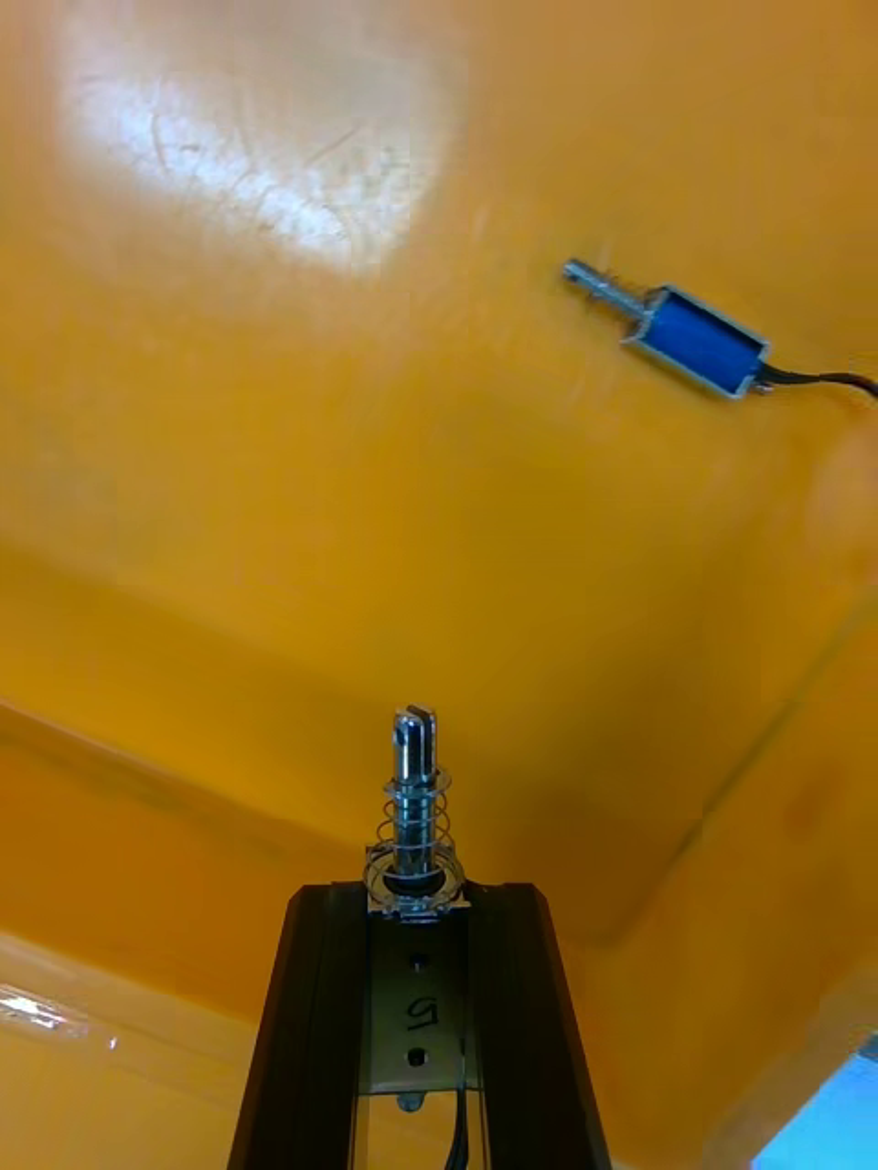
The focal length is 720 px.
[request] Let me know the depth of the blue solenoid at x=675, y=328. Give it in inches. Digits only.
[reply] 6.7
